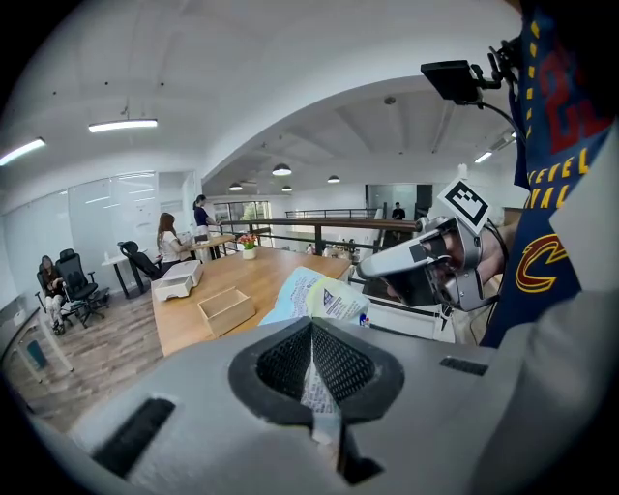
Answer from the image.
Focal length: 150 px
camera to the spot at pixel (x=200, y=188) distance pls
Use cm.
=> 300.7
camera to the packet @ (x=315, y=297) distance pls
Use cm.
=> 12.6
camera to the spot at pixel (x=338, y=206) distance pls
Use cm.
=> 674.6
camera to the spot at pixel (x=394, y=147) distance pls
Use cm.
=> 457.8
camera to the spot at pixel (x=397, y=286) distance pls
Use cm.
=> 17.2
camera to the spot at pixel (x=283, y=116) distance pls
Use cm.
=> 129.6
